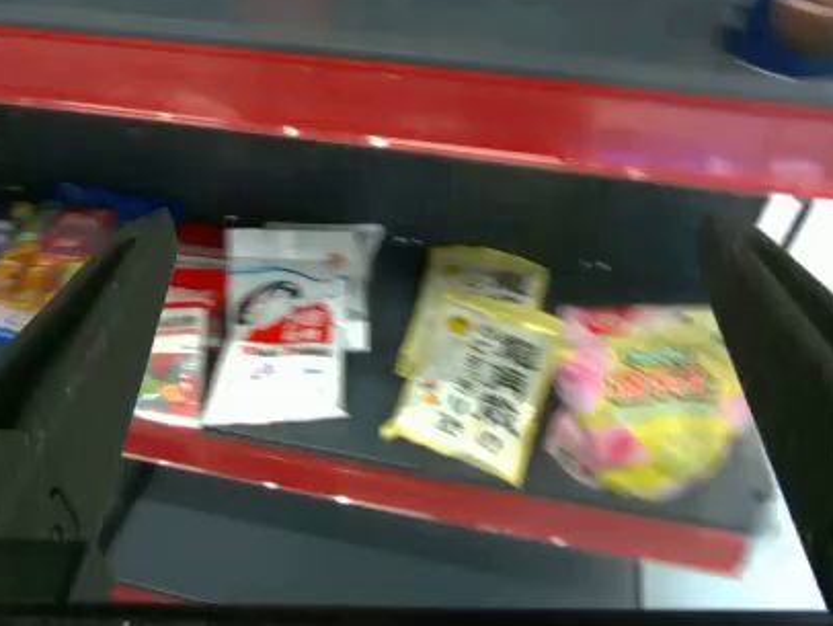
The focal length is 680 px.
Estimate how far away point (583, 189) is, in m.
0.735
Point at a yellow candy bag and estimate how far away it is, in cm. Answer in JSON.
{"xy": [474, 390], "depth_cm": 66.0}
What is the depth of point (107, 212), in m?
0.830
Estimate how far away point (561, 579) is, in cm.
93.9
